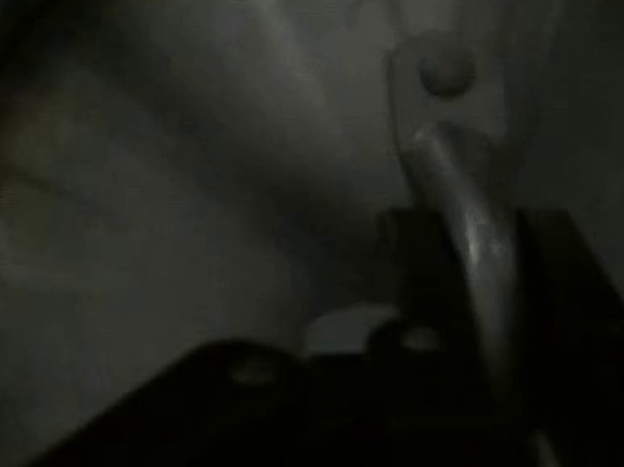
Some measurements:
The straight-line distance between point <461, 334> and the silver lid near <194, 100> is 0.081 meters.
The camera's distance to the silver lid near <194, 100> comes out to 0.195 meters.
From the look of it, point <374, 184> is 0.190 meters from the camera.
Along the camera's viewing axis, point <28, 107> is 0.200 meters out.
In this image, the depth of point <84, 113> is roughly 0.199 meters.
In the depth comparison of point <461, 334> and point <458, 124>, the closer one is point <461, 334>.
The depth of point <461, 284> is 0.147 meters.
